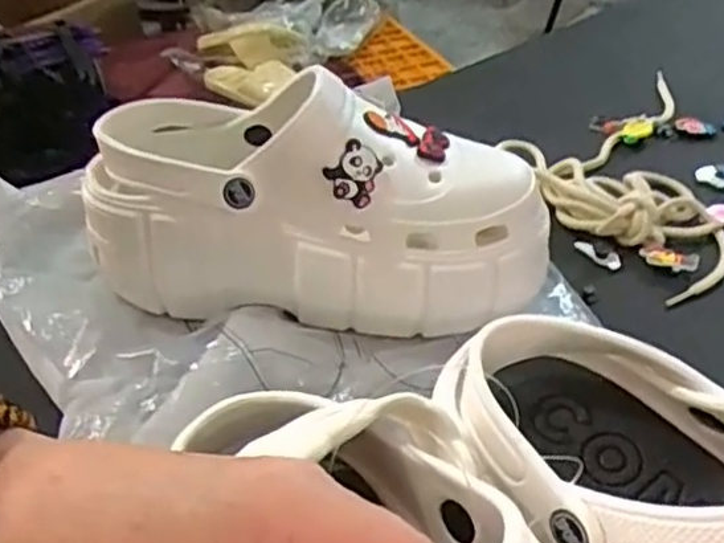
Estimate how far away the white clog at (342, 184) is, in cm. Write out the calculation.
Endpoints: (83, 179), (550, 216)
Real span ≈ 25.8 cm
Span in pixels = √((550 − 83)² + (216 − 179)²) = 468 px
Focal length ≈ 820 px
Distance = focal length × real span ÷ span in pixels = 820 × 25.8 ÷ 468 = 45.2 cm
